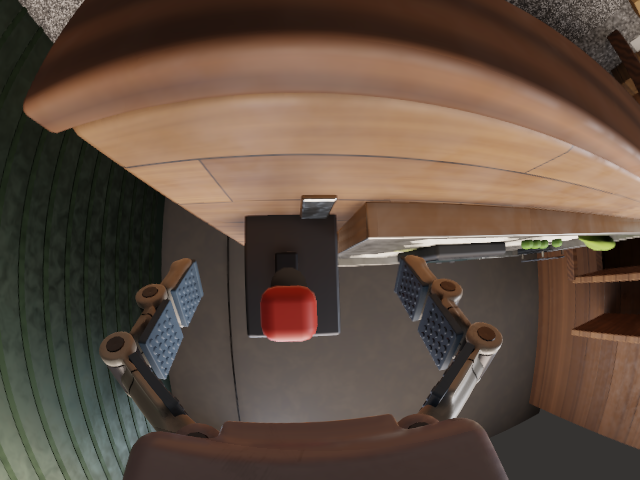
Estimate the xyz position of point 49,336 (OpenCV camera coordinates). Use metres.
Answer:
(-0.915, 0.326, 0.532)

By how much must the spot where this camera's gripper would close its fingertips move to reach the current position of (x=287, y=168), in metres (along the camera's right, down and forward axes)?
(-0.009, -0.062, 0.021)

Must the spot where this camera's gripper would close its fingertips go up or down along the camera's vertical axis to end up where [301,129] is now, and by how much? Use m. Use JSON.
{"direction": "up", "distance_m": 0.069}

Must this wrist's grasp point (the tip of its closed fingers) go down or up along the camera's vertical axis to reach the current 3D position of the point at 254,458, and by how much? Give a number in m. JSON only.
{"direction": "down", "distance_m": 0.020}

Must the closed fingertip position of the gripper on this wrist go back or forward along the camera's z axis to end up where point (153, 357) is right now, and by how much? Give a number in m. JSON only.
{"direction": "back", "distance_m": 0.060}

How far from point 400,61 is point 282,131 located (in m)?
0.063

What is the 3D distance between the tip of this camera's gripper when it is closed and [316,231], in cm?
14.8

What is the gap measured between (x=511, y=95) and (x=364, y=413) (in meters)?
1.879

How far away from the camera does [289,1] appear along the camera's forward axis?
6.4 cm

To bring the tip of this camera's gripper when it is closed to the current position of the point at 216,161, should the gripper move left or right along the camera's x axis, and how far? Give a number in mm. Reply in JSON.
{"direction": "left", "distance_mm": 48}

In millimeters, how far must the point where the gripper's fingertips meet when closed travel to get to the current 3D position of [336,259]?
146

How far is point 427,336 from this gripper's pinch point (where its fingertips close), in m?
0.070

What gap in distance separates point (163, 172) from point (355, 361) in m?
1.646

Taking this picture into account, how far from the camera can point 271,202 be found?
0.767ft

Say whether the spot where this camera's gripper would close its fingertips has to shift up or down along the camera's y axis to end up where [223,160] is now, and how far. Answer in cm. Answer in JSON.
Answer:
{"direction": "up", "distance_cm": 6.4}

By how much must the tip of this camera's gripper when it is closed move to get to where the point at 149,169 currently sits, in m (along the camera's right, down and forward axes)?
(-0.095, -0.062, 0.001)

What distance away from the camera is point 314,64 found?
0.073 m

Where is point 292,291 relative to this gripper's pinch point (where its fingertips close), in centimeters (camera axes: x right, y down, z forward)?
(-0.2, 0.6, -1.2)

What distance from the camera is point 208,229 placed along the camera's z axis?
1575 millimetres

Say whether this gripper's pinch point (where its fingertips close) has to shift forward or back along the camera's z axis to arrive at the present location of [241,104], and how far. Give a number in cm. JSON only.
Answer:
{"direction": "back", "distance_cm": 4.6}
